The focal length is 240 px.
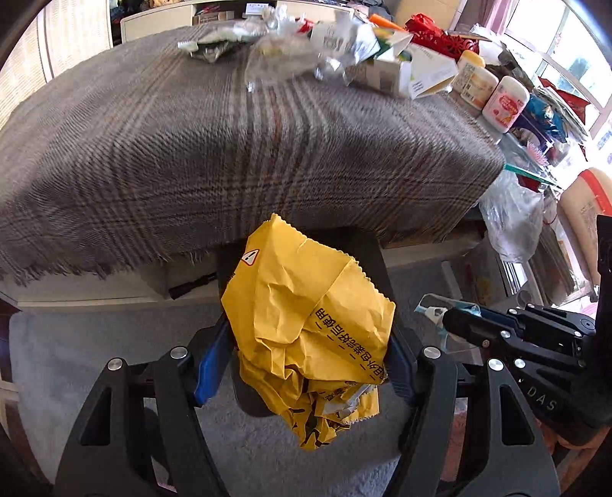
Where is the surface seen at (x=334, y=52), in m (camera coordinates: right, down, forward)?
(0.020, -0.140, 0.127)

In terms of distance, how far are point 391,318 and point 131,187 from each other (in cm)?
16.5

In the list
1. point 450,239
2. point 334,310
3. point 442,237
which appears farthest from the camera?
point 450,239

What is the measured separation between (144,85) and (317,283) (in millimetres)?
225

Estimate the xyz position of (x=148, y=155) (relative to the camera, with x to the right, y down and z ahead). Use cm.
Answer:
(-9.2, -5.3, 10.7)

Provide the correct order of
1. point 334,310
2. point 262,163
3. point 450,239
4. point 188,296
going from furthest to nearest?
point 450,239, point 188,296, point 262,163, point 334,310

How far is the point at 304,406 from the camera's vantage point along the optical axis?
89 mm

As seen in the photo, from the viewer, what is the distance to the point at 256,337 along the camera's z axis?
0.07 metres

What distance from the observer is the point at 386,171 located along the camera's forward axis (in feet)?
0.56

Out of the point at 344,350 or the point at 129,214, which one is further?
the point at 129,214

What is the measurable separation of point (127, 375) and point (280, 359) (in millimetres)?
57

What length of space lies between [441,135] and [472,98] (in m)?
0.28

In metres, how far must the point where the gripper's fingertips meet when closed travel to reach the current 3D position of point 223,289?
0.13

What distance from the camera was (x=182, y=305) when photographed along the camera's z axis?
1.324 feet

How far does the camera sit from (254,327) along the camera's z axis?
0.249 ft

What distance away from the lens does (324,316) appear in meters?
0.08

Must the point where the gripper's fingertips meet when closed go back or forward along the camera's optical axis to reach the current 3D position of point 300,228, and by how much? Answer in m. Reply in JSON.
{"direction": "forward", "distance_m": 0.099}

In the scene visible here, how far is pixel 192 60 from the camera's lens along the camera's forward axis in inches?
6.76

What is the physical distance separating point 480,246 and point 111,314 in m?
0.93

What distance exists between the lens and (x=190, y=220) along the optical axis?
16.8 centimetres

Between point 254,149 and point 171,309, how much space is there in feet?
1.31

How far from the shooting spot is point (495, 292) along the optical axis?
0.46 m

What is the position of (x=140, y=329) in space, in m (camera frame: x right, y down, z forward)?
(-0.331, 0.166, 0.363)

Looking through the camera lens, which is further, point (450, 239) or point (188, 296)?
point (450, 239)

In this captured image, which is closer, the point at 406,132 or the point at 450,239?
the point at 406,132

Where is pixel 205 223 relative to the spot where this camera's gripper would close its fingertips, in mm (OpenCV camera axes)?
(-81, -54, 47)

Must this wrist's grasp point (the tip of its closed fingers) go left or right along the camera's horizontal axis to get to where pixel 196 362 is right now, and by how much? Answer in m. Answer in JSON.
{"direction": "left", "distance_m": 0.037}
